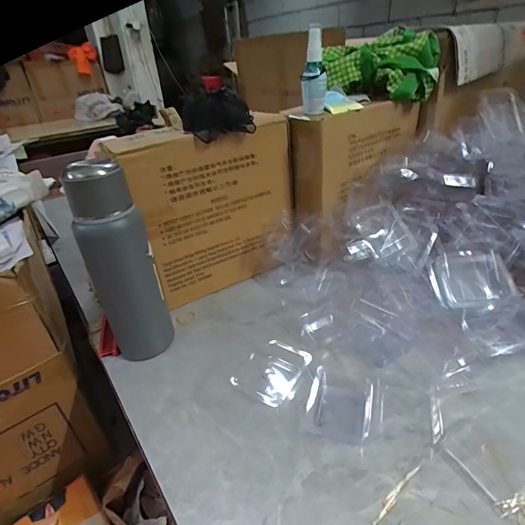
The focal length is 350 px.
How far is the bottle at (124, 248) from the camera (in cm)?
46.4
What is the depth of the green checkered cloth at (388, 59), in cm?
61.6
